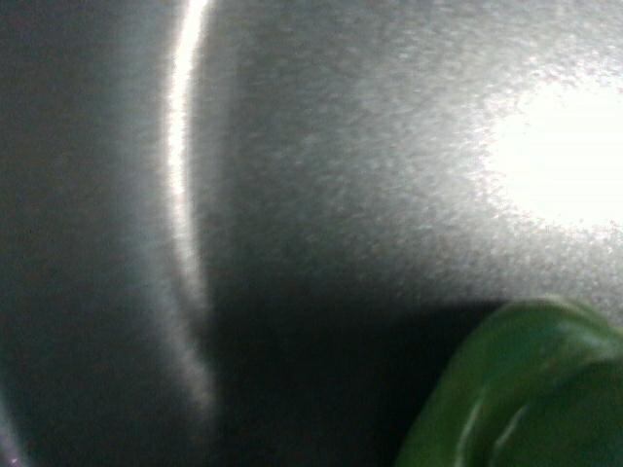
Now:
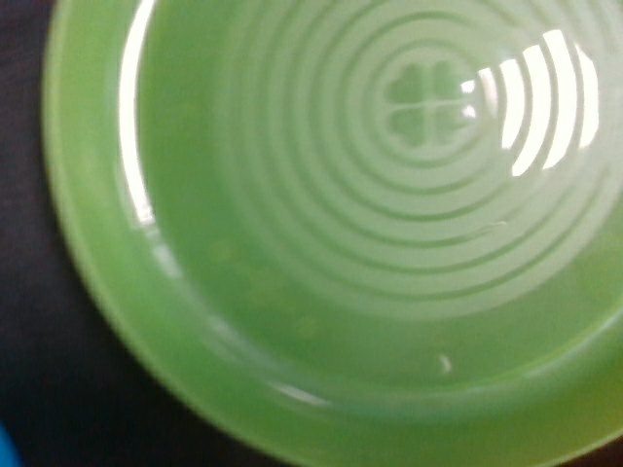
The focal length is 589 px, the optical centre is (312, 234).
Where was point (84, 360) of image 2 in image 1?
out of view
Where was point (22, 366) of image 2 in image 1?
out of view
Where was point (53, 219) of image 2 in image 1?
out of view
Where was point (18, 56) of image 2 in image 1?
out of view
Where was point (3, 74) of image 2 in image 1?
out of view
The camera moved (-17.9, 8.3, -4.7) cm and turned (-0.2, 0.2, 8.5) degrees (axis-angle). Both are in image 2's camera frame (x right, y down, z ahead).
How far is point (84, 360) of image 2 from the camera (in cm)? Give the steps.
Same point in image 1: out of view, so can't triangulate
Depth ≈ 16.2 cm
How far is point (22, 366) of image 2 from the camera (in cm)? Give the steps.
Same point in image 1: out of view, so can't triangulate
Depth ≈ 16.2 cm
